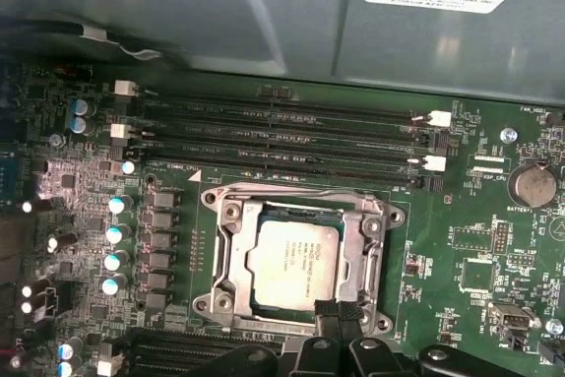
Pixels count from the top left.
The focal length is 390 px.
The real-world distance between the round coin battery at 538,185 and the cpu at 293,261 is approximately 0.128m.
Judging by eye, the green motherboard at 472,272 is 0.201m from the camera.
In reality, the round coin battery at 538,185 is 0.023m wide.
